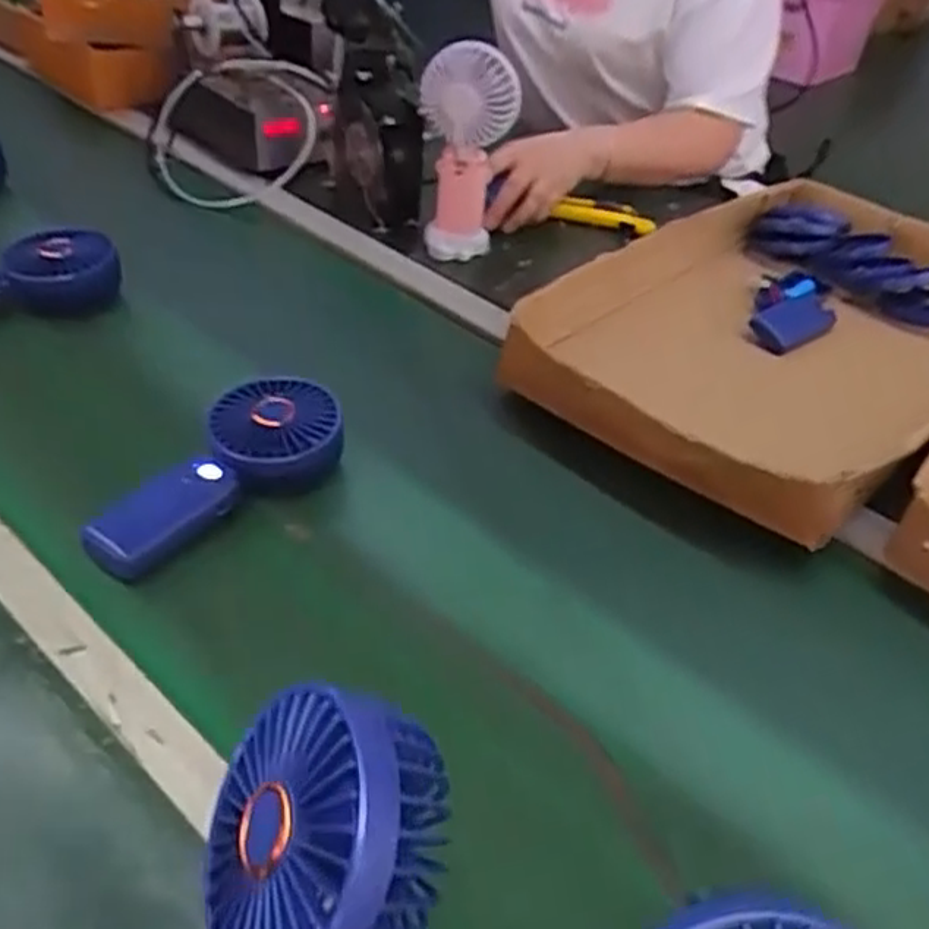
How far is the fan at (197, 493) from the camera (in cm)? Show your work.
Edges: (80, 542), (339, 403)
Physical size ~ 19.0 cm
Size in the image = sqrt((339 - 80)**2 + (542 - 403)**2) = 294 px
Focal length ~ 940 px
Depth = focal length * physical size / size in the image = 940 * 19.0 / 294 = 60.7 cm
